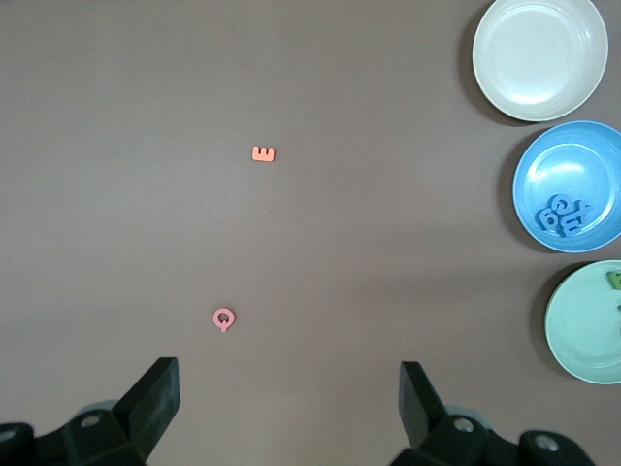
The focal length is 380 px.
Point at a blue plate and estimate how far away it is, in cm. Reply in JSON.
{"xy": [568, 174], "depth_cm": 58.4}
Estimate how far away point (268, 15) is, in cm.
56.5
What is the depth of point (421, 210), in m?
0.591
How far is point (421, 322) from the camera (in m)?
0.606
